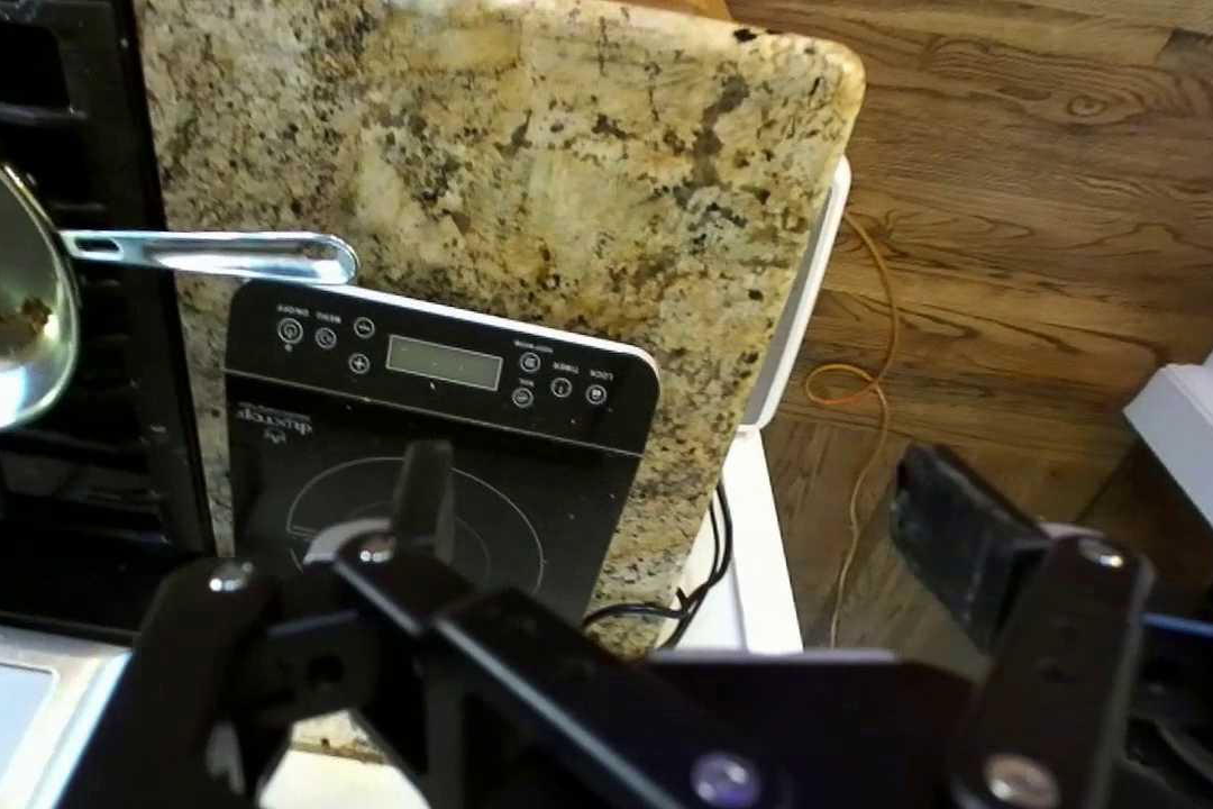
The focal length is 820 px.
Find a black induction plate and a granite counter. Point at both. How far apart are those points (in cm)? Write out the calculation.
Black induction plate: pixel (440, 392), depth ≈ 55.7 cm
Granite counter: pixel (520, 169), depth ≈ 51.7 cm
Offset in the image plane ≈ 15.0 cm
Depth offset = 55.7 - 51.7 = 4.0 cm
Straight-line distance = √(offset in the image plane² + depth offset²) = √(15.0² + 4.0²) = 15.5 cm
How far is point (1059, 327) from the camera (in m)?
1.633
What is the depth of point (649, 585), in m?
0.741
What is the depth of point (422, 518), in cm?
12.8
